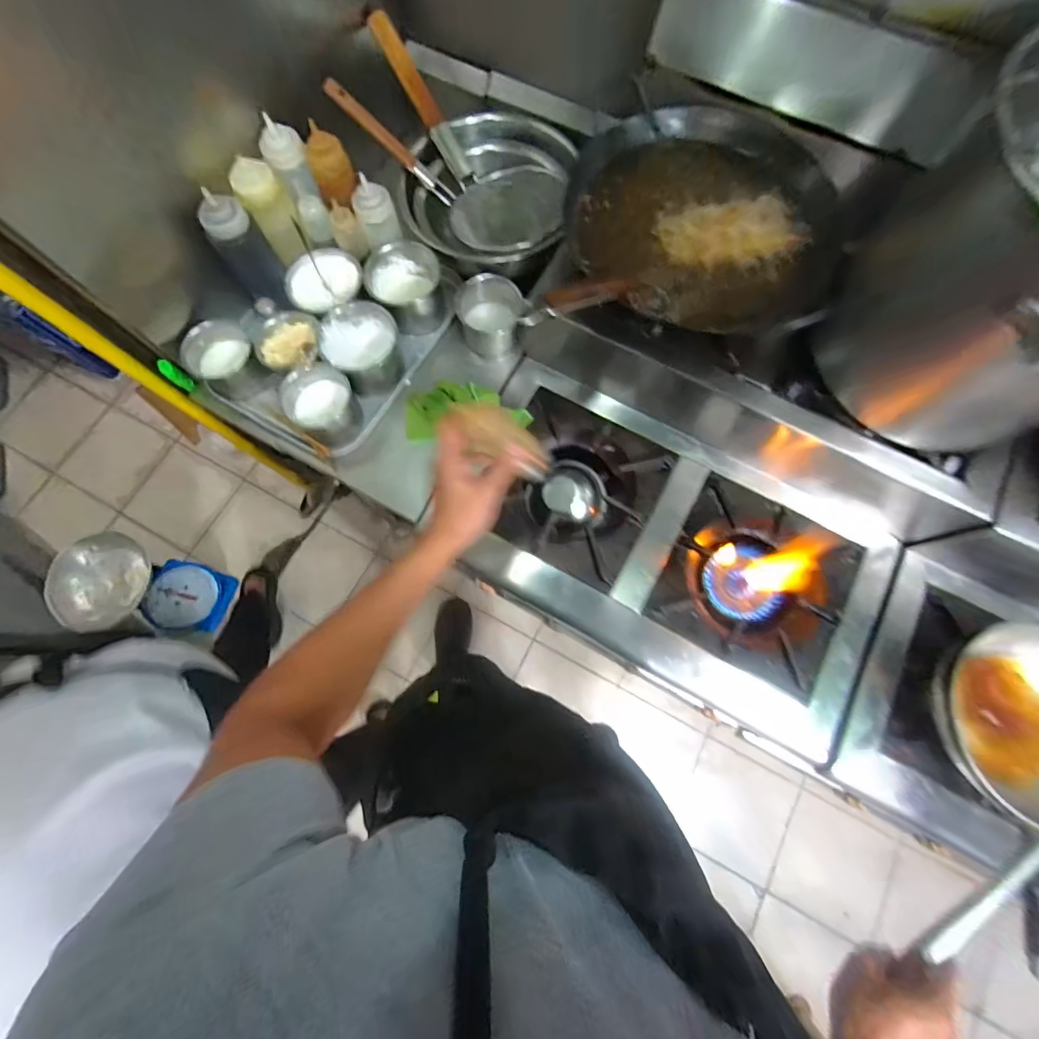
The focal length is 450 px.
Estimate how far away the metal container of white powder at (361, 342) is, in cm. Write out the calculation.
Opposite edges: (362, 300), (362, 394)
True span ≈ 17.1 cm
Span in pixels = 394 - 300 = 94 px
Distance = focal length · true span / span in pixels = 450 · 17.1 / 94 = 81.9 cm
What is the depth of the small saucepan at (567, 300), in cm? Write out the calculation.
Opposite edges: (463, 287), (633, 289)
True span ≈ 30.4 cm
Span in pixels = √((633 - 463)² + (289 - 287)²) = 170 px
Distance = focal length · true span / span in pixels = 450 · 30.4 / 170 = 80.5 cm
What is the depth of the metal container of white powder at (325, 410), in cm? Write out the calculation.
Opposite edges: (322, 362), (322, 445)
True span ≈ 14.6 cm
Span in pixels = 445 - 362 = 83 px
Distance = focal length · true span / span in pixels = 450 · 14.6 / 83 = 79.2 cm
